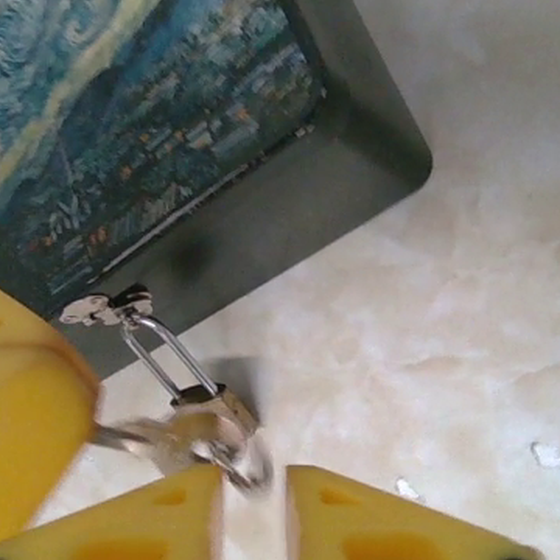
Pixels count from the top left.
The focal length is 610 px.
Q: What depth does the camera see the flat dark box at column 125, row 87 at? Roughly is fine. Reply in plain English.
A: The distance between the camera and the flat dark box at column 125, row 87 comes out to 8 inches.
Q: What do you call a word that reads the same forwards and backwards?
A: A palindrome.
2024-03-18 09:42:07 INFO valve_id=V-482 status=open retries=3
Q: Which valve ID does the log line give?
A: The log line gives the valve ID V-482.
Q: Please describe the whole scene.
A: A dark box with a painted, swirling blue and green picture on its lid sits on a pale, marbled surface. A small brass-coloured padlock with a long silvery shackle hangs from its metal latch, with a blurry key and ring beside it. Yellow gripper parts reach in from the left and bottom edges.
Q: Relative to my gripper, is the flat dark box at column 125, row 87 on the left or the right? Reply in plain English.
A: Horizontally, the flat dark box at column 125, row 87 is offset from the gripper to the left.
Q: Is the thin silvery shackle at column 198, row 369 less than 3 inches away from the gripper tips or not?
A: Nope.
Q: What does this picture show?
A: It shows a dark box with a painted lid and a padlock on its latch, seen from above with yellow gripper parts in the foreground.
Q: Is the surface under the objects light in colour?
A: Yes, it is pale.
